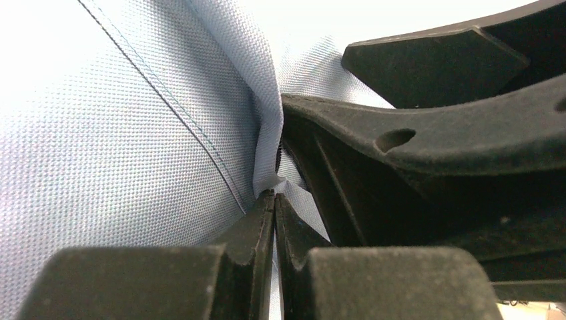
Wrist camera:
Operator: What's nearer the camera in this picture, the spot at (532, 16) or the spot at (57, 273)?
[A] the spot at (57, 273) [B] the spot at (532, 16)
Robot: A
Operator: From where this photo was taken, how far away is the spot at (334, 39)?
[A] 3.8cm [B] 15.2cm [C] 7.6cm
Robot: B
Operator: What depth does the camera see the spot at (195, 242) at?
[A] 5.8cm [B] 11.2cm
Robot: B
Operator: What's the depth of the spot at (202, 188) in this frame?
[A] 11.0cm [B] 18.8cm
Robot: A
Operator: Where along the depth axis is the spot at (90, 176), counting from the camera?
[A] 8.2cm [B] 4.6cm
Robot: A
